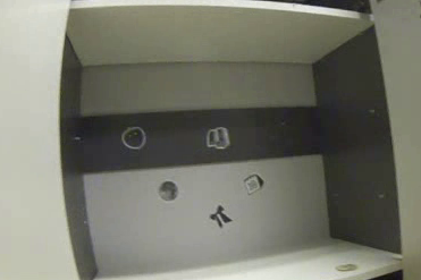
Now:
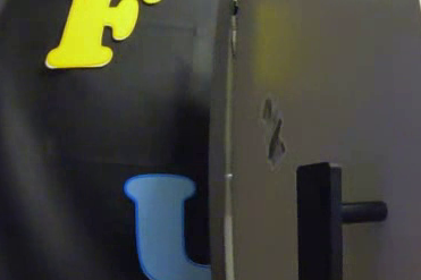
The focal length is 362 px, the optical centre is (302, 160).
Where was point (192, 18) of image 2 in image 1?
hidden
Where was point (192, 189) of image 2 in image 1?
hidden
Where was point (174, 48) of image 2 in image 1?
hidden
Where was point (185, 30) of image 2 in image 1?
hidden
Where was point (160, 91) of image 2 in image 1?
hidden
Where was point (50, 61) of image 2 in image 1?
out of view
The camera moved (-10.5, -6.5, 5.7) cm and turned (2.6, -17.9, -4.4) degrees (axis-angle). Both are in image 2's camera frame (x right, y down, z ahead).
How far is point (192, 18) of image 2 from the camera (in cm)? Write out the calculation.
Same point in image 1: hidden, so can't triangulate
Estimated depth ≈ 80.6 cm
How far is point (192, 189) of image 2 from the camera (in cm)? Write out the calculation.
Same point in image 1: hidden, so can't triangulate
Estimated depth ≈ 76.5 cm
